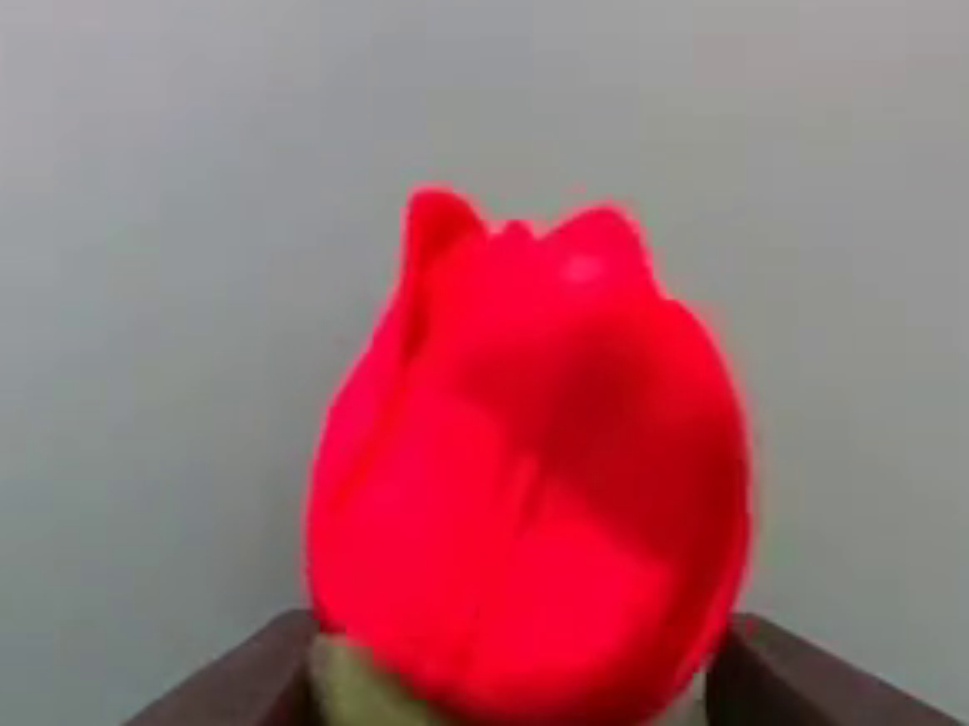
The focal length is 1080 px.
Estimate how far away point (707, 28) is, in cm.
13.6
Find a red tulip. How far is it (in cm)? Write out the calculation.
Position in the image: (534, 461)
Opposite edges: (320, 446), (748, 488)
Size in pixels = √((748 − 320)² + (488 − 446)²) = 430 px
Physical size ≈ 3.4 cm
Depth = focal length × physical size ÷ size in pixels = 1080 × 3.4 ÷ 430 = 8.5 cm
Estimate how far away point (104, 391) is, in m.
0.10
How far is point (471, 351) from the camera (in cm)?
8.0
